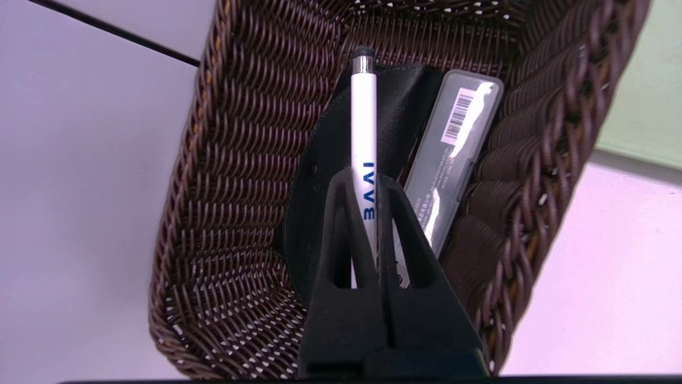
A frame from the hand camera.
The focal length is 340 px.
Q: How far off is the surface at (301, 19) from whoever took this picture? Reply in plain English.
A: In this image, the depth of the surface at (301, 19) is roughly 24 cm.
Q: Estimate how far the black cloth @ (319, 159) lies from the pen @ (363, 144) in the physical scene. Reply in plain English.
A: Measured point to point, the pen @ (363, 144) and the black cloth @ (319, 159) are 11 cm apart.
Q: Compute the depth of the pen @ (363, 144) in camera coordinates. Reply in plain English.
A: The pen @ (363, 144) sits 12 cm from the camera.
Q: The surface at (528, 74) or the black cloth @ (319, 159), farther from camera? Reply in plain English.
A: When the surface at (528, 74) and the black cloth @ (319, 159) are compared by camera distance, the farther is the black cloth @ (319, 159).
